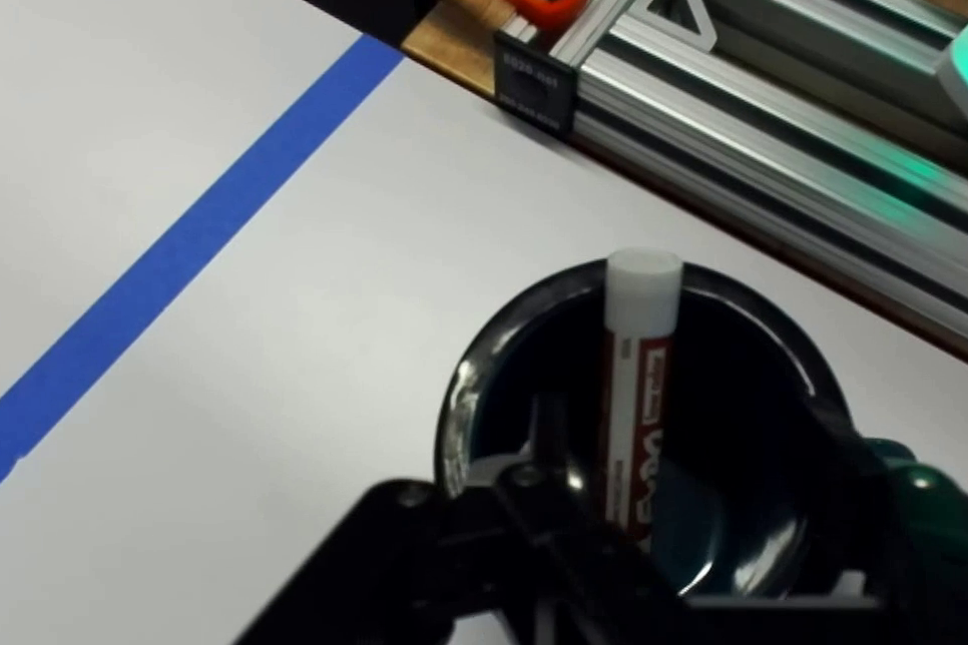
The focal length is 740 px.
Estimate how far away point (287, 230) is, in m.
0.301
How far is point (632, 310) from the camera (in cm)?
18.0
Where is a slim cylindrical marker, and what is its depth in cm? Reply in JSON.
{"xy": [642, 269], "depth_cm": 17.7}
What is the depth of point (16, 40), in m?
0.331
